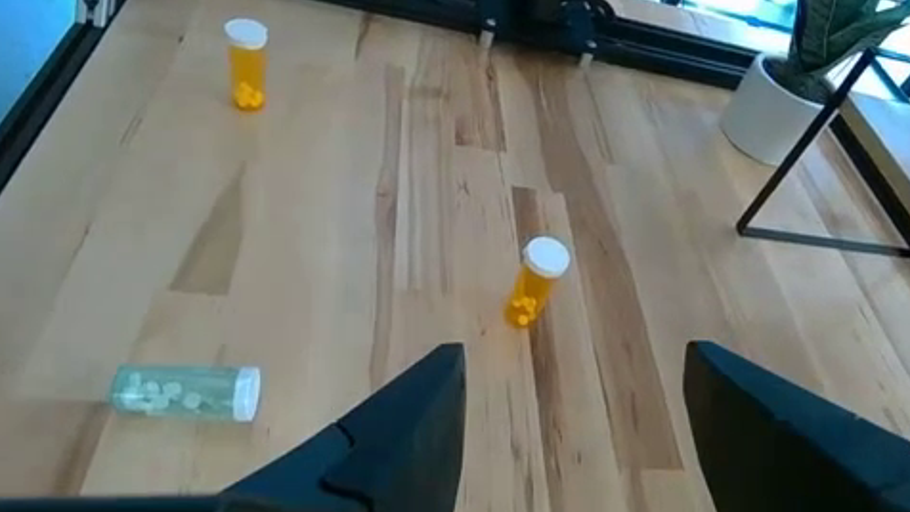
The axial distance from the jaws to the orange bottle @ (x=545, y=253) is 0.25 m.
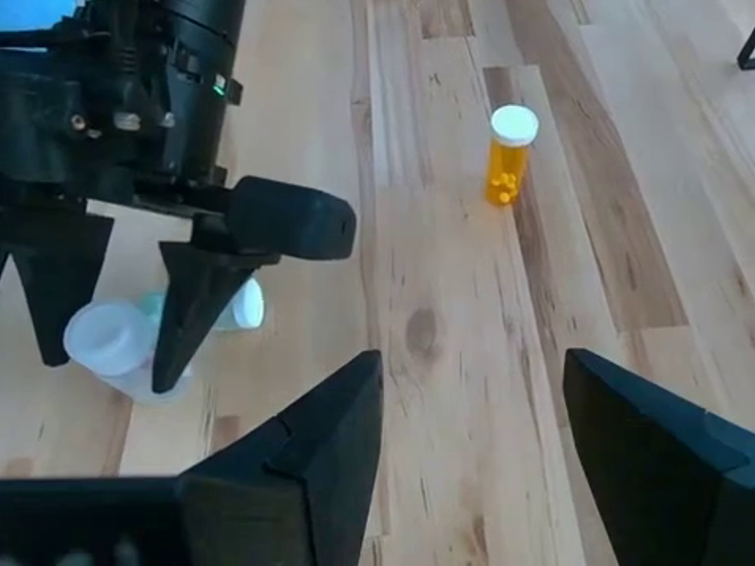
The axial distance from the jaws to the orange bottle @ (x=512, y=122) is 0.20 m.
